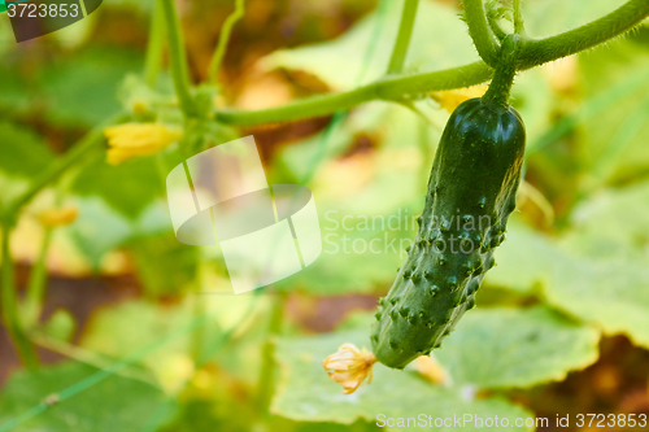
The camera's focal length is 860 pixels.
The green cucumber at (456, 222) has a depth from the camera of 10.7 inches.
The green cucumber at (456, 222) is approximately 1.0 inches in width.
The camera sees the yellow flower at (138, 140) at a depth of 13.0 inches.
